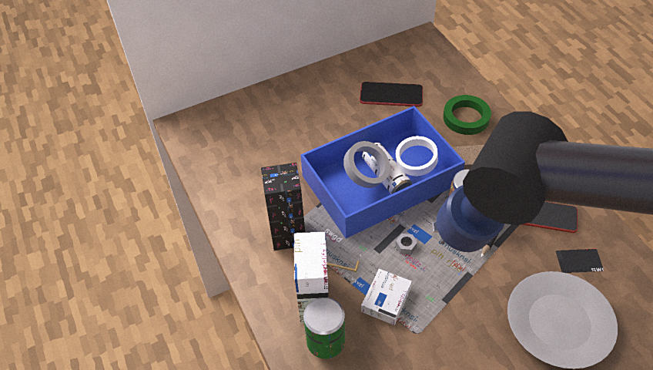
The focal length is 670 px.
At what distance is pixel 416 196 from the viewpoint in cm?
145.3

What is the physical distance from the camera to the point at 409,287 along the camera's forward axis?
131.7 centimetres

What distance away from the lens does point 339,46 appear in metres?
1.784

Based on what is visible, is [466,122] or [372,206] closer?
[372,206]

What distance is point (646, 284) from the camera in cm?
134.0

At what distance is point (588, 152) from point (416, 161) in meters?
0.851

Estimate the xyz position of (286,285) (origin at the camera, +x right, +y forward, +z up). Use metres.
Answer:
(-0.082, 1.362, -0.205)

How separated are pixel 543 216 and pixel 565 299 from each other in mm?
196

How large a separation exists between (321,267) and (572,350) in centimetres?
50.2

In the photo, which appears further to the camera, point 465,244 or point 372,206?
point 372,206

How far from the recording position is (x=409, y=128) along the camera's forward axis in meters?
1.608

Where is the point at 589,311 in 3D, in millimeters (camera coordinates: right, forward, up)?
(512, 1299, -246)

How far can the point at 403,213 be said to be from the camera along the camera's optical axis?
1.463 m

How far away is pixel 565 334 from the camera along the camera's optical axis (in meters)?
1.273

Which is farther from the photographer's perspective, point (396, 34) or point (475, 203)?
point (396, 34)

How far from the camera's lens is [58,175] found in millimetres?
2743

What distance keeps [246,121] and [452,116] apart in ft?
1.651
